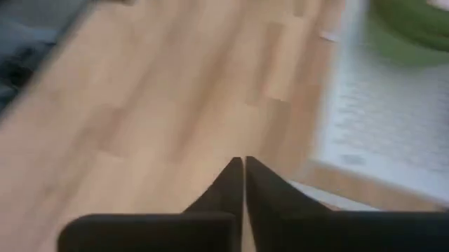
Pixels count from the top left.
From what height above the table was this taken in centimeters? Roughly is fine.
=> The camera is at 35 cm.
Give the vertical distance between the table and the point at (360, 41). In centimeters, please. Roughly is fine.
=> It's 15 cm up.
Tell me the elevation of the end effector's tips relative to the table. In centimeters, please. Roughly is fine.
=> The tips are 24 cm up.
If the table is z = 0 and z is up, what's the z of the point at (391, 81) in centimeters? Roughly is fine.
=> Its height is 15 cm.
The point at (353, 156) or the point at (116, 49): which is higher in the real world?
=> The point at (353, 156) is higher.
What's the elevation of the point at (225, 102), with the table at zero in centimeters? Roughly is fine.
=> It's 0 cm up.
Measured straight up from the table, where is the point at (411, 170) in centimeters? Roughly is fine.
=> It's 15 cm up.
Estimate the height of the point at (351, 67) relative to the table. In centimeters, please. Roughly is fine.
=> It's 15 cm up.
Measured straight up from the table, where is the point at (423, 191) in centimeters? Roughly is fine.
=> Its height is 15 cm.
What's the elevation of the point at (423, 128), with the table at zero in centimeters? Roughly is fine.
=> It's 15 cm up.
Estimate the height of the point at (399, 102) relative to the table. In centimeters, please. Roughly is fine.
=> It's 15 cm up.
